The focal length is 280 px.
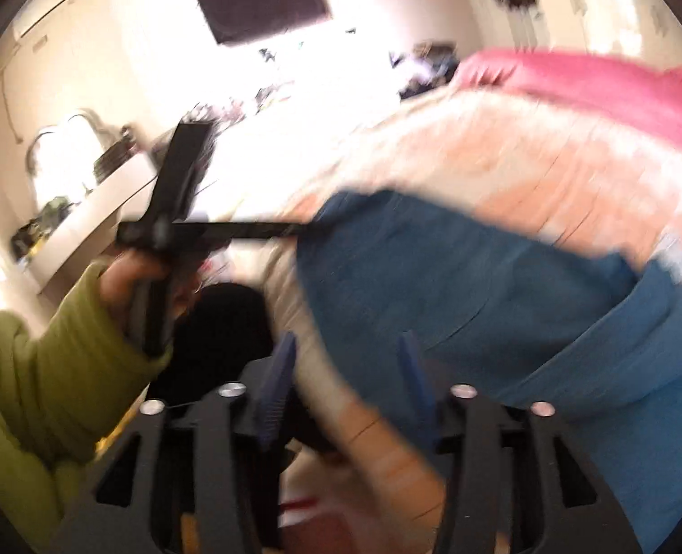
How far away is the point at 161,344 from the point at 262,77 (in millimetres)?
1625

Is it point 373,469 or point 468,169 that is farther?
point 468,169

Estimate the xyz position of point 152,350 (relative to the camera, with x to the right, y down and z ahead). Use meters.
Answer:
(-0.170, 0.066, 0.201)

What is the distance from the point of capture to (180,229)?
0.551ft

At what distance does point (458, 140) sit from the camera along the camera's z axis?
42.3 centimetres

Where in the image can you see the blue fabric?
[503,308]

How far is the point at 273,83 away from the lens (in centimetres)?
128.4

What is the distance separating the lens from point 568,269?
0.166 m

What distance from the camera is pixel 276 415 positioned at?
0.082 metres

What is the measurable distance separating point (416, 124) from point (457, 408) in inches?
25.03

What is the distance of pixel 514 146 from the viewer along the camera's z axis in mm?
355

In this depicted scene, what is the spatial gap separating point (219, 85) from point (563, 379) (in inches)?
68.94

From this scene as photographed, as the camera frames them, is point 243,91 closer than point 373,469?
No

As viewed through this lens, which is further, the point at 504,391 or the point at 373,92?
the point at 373,92

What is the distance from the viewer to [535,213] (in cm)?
24.1

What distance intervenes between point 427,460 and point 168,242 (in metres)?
0.223

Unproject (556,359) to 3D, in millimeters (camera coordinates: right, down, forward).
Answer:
(138, 54, 132)

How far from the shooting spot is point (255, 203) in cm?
48.2
